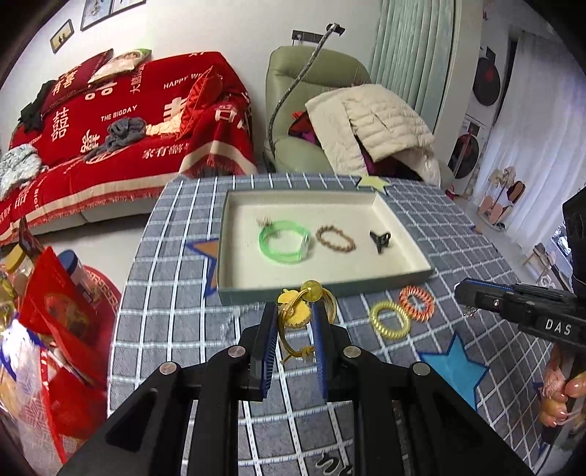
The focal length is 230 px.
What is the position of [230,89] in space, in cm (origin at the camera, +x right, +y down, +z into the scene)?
(-42.9, -106.0, 116.6)

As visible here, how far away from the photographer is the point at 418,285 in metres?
0.306

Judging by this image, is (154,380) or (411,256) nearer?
(154,380)

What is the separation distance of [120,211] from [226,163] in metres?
0.664

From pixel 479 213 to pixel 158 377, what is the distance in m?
2.713

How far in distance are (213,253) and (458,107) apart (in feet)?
5.536

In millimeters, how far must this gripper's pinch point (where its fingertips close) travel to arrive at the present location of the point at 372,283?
169

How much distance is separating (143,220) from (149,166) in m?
0.468

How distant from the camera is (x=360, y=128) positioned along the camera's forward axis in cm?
69.2

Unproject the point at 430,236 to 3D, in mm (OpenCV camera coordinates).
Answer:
(273, -28, 401)

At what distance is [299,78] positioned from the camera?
68.0 centimetres

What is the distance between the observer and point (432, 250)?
37.1 centimetres

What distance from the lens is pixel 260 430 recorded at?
0.159 meters

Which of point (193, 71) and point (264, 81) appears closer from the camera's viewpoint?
point (193, 71)

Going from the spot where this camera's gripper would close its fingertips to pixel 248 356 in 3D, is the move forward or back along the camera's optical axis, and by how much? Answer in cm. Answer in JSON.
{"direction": "back", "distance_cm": 5.0}

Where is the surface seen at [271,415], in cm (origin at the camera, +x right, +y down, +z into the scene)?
(-2.3, 15.6, 17.1)

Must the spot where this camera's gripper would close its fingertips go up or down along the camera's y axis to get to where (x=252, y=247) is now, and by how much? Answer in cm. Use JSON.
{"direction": "up", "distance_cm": 3.9}

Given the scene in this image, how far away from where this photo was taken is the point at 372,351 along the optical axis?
0.228 meters

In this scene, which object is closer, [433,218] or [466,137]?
[433,218]

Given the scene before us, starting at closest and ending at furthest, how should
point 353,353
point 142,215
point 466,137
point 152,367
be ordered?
point 353,353 < point 152,367 < point 142,215 < point 466,137

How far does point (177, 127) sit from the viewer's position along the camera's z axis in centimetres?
103.5

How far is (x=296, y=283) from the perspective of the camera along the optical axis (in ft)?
0.940

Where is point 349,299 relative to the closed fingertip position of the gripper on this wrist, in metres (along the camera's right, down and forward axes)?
(0.069, 0.028, 0.149)

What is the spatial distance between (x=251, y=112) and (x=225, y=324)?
1671mm

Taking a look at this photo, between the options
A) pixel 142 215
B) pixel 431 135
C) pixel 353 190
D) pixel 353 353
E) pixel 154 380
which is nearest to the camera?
pixel 154 380

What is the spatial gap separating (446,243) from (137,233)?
1.413 meters

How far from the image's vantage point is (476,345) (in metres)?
0.230
